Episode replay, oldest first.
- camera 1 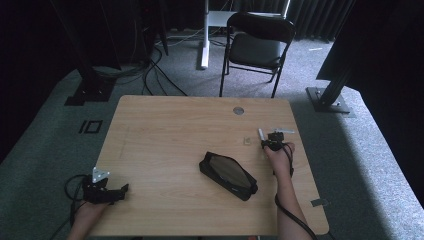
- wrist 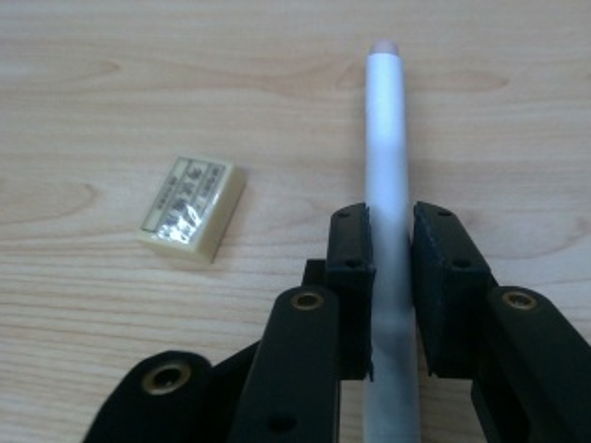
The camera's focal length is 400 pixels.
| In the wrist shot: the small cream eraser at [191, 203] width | 2.4 cm |
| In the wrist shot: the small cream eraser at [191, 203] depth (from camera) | 12.5 cm |
